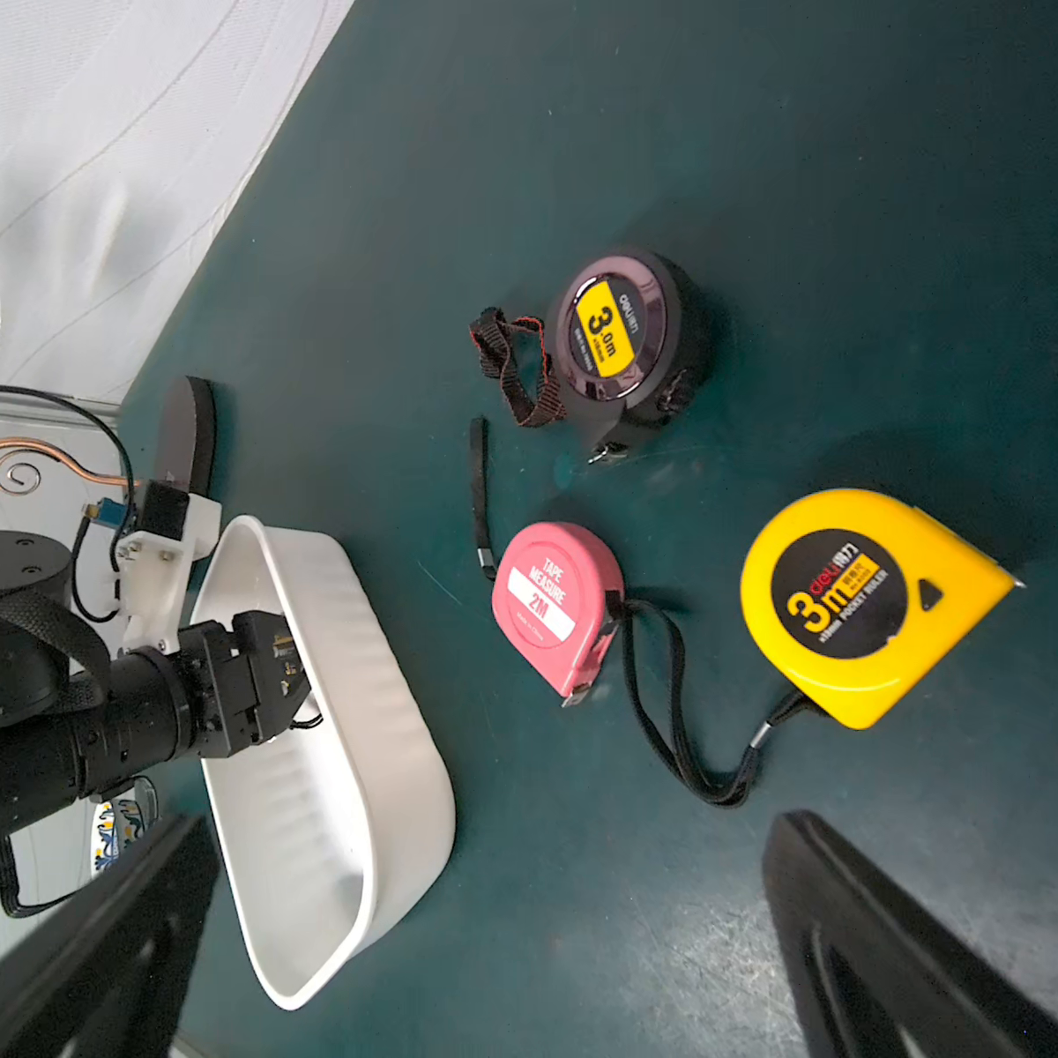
How far off is the black tape measure from whoever took this picture? No need to be exact.
0.22 m
The black round label at pixel (841,592) and the pink case: which of them is farther from the lens?
the pink case
How far should the jaws open to grab the pink case? No need to be exact.
0.06 m
